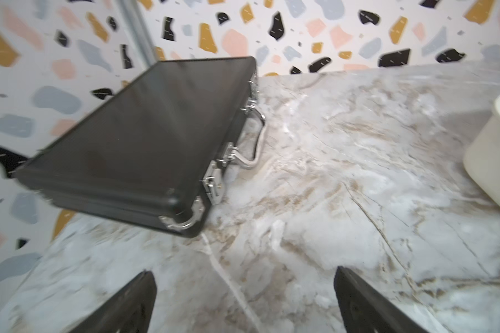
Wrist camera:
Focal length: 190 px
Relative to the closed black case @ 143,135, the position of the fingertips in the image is lower.
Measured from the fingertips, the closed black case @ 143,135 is 183 mm away.
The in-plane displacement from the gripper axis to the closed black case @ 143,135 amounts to 113 mm left and 30 mm up.
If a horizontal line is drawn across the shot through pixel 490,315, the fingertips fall above it.
